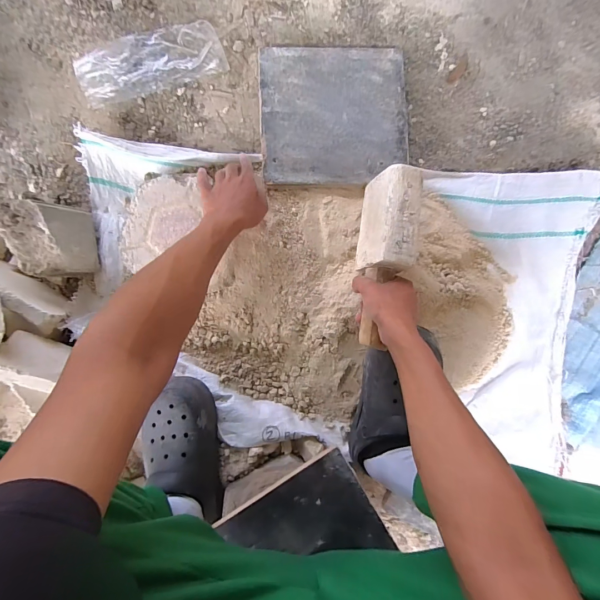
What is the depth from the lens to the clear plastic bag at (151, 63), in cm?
58.8
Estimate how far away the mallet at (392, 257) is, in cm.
49.5
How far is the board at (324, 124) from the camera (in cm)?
58.4
